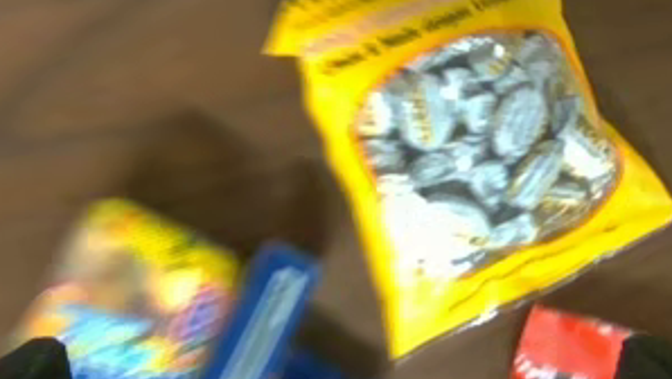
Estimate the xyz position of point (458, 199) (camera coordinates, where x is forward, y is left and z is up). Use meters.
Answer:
(0.246, -0.041, -0.003)

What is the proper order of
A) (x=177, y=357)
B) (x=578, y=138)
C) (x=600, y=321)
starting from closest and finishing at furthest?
(x=177, y=357) < (x=578, y=138) < (x=600, y=321)

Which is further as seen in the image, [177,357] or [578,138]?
[578,138]

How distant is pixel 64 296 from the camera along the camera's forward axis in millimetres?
224

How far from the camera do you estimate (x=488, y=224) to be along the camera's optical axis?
0.810 ft

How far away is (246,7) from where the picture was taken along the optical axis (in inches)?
11.13

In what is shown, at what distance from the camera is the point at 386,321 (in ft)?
0.890

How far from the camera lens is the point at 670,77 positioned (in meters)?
0.275

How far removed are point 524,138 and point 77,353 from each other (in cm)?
15.5

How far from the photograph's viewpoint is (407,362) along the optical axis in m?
0.270

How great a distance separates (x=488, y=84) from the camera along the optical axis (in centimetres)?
24.3

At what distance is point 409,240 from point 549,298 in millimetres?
62

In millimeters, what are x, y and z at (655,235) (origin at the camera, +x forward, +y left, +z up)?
(270, -117, -17)

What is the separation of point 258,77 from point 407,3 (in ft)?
0.230

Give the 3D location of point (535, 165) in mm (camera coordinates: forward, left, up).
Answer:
(245, -67, 8)

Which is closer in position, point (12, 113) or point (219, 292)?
point (219, 292)

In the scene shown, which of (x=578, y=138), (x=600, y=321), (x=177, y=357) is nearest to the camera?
(x=177, y=357)

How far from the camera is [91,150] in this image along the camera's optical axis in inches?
11.03

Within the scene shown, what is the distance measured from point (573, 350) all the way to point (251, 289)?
0.109 meters

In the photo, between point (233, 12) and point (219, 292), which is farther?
point (233, 12)

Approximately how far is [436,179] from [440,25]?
5.1 centimetres

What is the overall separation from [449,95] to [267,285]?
86 mm

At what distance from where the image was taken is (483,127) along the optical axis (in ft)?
0.801
